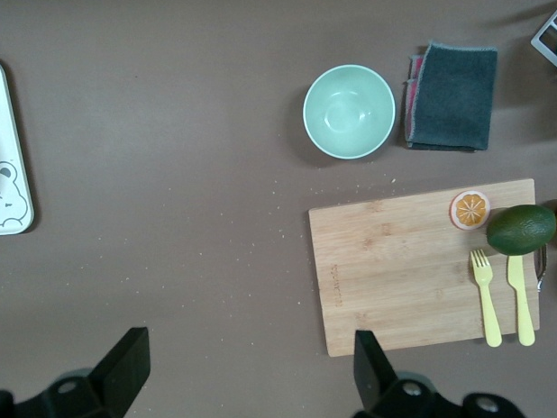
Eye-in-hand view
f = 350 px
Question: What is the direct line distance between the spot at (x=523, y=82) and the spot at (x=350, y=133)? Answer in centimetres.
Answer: 25.7 cm

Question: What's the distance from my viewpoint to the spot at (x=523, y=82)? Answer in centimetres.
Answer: 49.3 cm

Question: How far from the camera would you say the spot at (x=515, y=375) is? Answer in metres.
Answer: 0.557 m

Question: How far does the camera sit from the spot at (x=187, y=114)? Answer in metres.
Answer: 0.513 m

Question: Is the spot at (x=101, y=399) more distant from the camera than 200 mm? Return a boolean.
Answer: False

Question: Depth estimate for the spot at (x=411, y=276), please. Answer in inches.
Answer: 20.7 in

